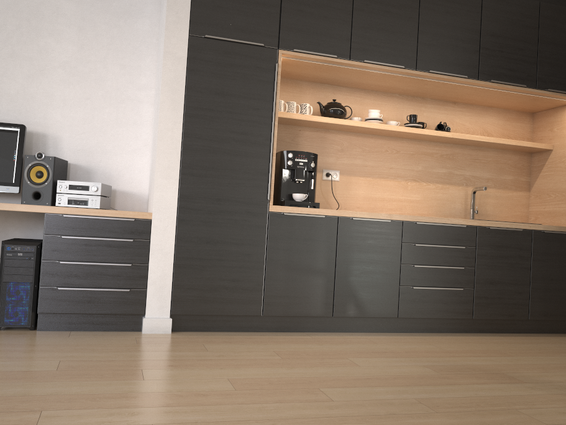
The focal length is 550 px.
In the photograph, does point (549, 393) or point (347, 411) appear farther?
point (549, 393)

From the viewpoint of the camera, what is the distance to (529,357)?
135 inches

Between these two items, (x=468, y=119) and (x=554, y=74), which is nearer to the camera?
(x=554, y=74)

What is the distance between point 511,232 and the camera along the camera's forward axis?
423cm

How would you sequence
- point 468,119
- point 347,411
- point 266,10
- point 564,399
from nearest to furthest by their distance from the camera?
1. point 347,411
2. point 564,399
3. point 266,10
4. point 468,119

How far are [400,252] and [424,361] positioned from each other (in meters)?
0.98

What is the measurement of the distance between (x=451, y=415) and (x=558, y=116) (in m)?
3.45

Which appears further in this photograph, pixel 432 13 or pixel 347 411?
pixel 432 13

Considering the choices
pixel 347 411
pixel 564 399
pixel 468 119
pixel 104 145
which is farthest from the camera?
pixel 468 119

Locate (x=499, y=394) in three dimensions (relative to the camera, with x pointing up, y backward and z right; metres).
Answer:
(-0.84, -2.56, 1.00)

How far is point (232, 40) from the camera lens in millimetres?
3584

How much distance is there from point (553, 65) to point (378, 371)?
2.98 m

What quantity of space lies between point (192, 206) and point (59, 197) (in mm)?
876

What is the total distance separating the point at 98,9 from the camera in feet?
12.9

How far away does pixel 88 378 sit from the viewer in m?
2.39

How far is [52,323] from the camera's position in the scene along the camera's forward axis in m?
3.30

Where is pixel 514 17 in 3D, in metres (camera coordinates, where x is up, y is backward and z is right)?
(1.50, -4.26, 1.78)

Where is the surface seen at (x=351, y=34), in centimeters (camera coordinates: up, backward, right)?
(125, -386, 48)

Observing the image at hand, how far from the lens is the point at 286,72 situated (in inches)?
164

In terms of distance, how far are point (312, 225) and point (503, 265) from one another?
157 centimetres

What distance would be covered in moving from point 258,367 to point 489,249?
2.24 metres

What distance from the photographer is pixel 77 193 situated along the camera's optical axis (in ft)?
11.7

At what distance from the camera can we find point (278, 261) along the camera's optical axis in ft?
12.1
